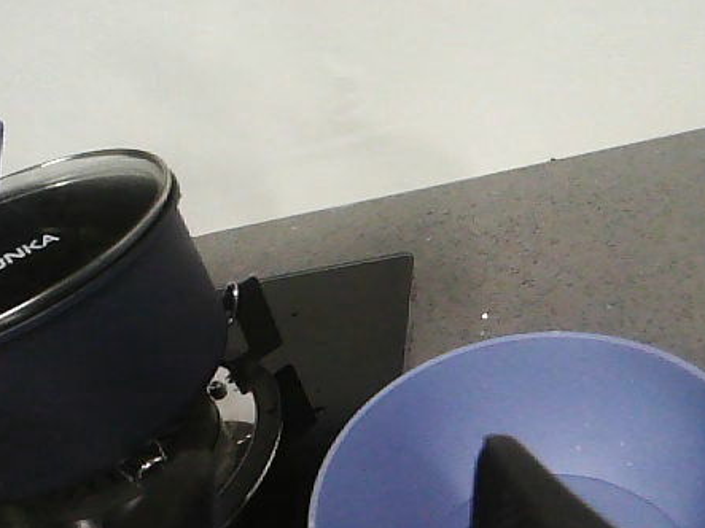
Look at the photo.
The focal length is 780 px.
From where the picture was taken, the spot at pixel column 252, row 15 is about 56.0 centimetres away.
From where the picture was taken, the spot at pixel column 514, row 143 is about 60.6 centimetres away.
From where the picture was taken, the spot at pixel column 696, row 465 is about 28.0 centimetres away.
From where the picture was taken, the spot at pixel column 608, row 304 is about 43.6 centimetres away.
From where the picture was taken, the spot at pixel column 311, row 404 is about 43.0 centimetres away.
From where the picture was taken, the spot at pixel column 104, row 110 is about 60.0 centimetres away.
